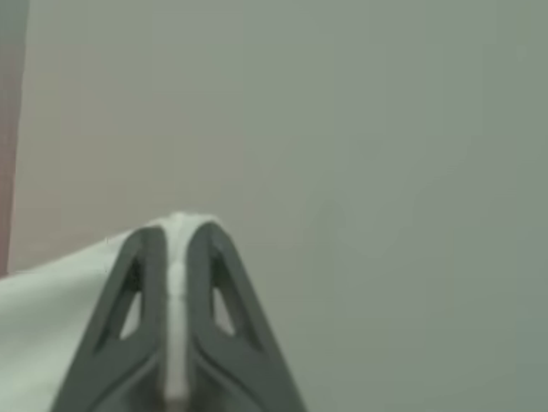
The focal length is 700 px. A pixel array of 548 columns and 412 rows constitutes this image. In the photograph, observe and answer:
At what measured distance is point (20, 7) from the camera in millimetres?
364

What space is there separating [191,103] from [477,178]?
6.21 inches

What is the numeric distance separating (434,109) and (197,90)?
0.125 metres

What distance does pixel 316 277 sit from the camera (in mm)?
407

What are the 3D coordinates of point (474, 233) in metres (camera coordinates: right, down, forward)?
(0.107, 0.015, 0.405)

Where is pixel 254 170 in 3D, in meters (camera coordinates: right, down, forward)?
(-0.012, -0.019, 0.387)

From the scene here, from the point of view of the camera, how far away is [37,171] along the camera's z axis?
38.3 cm

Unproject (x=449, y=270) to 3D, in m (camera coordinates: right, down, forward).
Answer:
(0.094, 0.035, 0.409)

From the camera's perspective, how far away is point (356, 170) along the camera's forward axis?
391 mm

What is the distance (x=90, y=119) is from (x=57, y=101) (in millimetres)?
21

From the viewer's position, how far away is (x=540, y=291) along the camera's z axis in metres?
0.415

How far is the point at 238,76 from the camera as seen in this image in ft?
1.232

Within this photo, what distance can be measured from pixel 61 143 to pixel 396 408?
24.7 cm

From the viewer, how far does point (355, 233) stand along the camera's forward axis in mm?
400

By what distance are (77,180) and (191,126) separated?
7.2 centimetres

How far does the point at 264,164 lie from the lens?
1.269 ft

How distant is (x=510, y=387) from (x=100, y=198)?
10.09 inches

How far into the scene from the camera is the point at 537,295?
0.415 metres
